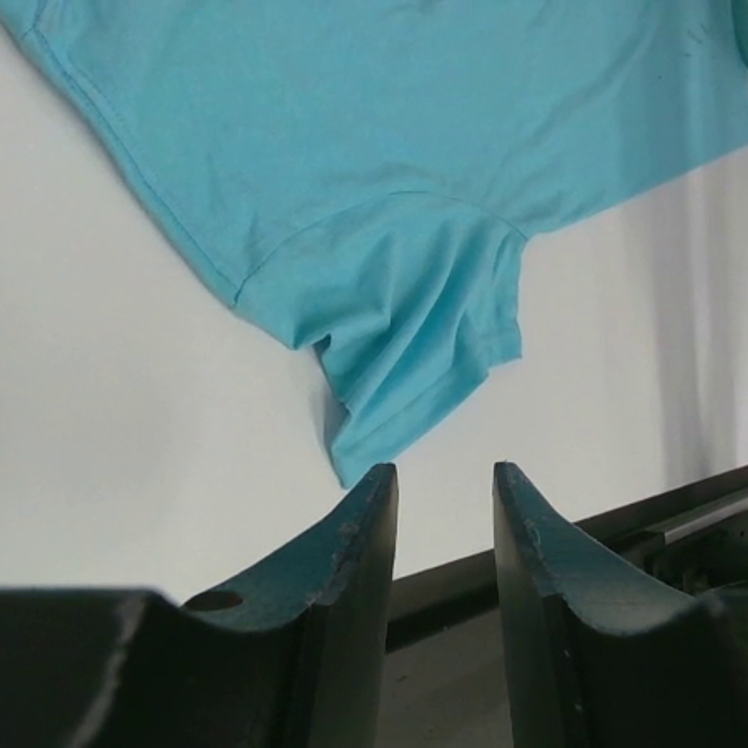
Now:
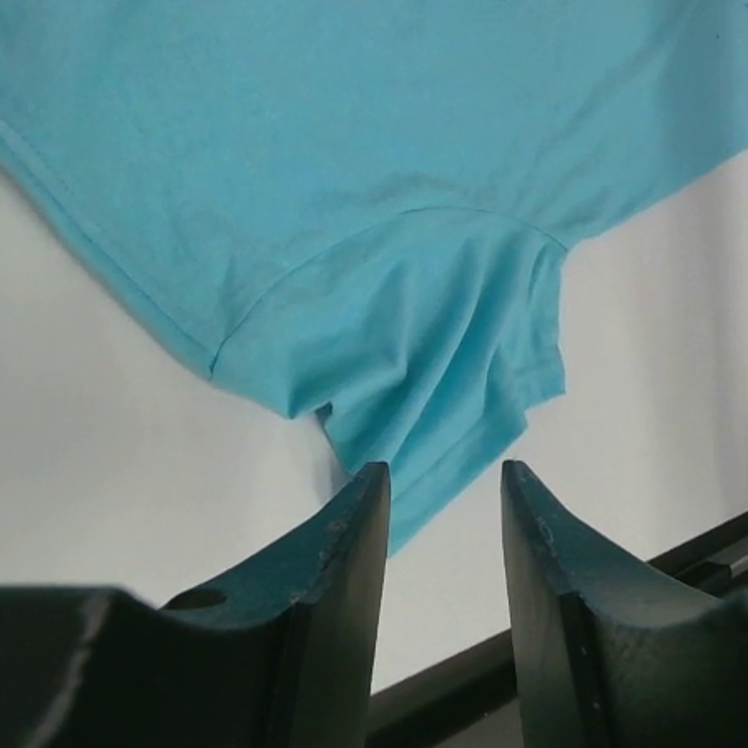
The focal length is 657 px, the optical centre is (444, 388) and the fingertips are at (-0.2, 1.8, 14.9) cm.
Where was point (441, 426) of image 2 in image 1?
[417, 370]
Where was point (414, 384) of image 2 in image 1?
[396, 333]
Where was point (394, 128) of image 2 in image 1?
[389, 125]
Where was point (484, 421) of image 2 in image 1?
[453, 371]
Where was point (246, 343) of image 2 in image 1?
[263, 282]
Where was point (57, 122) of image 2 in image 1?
[132, 92]
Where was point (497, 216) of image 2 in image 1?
[469, 205]
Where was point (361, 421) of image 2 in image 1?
[351, 360]
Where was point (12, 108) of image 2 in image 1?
[101, 79]
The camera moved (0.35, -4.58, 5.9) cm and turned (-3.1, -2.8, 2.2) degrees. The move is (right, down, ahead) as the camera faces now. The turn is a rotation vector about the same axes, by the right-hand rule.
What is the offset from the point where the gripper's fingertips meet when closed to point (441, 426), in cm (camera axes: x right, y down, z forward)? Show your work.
Match in image 1: (417, 370)
Lens distortion: small
Without the rotation = (417, 370) rotated by (3.1, 2.8, -2.2) degrees = (448, 335)
Shift in y = 335 - 426 = -91 px
Pixels from centre = 335 - 388 = -53 px
Depth = (focal length * move down - pixels from centre * move ahead) / shift = (657 * (-4.58) - (-53) * 5.9) / (-91) = (-3009.06 - (-312.7)) / (-91) = -2696.36 / (-91) = 29.6 cm
Right of the camera = (x - centre x) * depth / focal length = (441 - 444) * 29.6 / 657 = -0.1 cm
Down from the camera = (y - centre y) * depth / focal length = (426 - 388) * 29.6 / 657 = 1.7 cm
From the fingertips = (right, down, depth) - fingertips = (-0.1, 1.7, 29.6) - (-0.2, 1.8, 14.9) = (0.1, -0.1, 14.7) cm
Between the fingers? no
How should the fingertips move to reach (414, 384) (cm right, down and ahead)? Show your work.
Match in image 1: (396, 333)
Lens distortion: small
Without the rotation = (396, 333) rotated by (3.1, 2.8, -2.2) degrees = (425, 298)
Shift in y = 298 - 384 = -86 px
Pixels from centre = 298 - 388 = -90 px
Depth = (focal length * move down - pixels from centre * move ahead) / shift = (657 * (-4.58) - (-90) * 5.9) / (-86) = (-3009.06 - (-531)) / (-86) = -2478.06 / (-86) = 28.8 cm
Right of the camera = (x - centre x) * depth / focal length = (414 - 444) * 28.8 / 657 = -1.3 cm
Down from the camera = (y - centre y) * depth / focal length = (384 - 388) * 28.8 / 657 = -0.2 cm
From the fingertips = (right, down, depth) - fingertips = (-1.3, -0.2, 28.8) - (-0.2, 1.8, 14.9) = (-1.1, -2.0, 13.9) cm
Between the fingers? no
